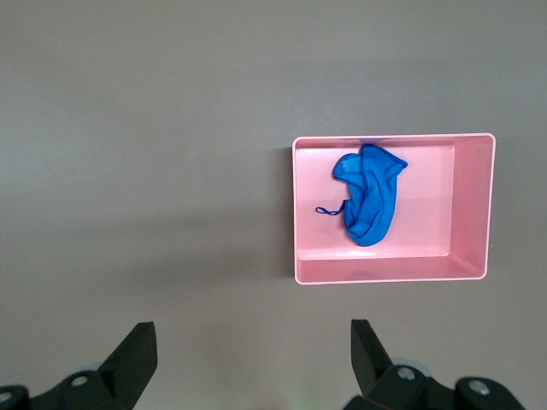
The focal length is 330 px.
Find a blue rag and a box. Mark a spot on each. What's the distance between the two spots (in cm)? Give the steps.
Blue rag: pixel (371, 171), depth ≈ 60.7 cm
Box: pixel (436, 241), depth ≈ 64.5 cm
Difference in the image plane ≈ 19.3 cm
Depth difference = 64.5 - 60.7 = 3.8 cm
Distance = sqrt(difference in the image plane^2 + depth difference^2) = sqrt(19.3^2 + 3.8^2) = 19.7 cm
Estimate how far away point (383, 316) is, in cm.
66.5
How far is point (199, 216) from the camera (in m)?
0.64
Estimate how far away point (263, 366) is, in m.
0.68
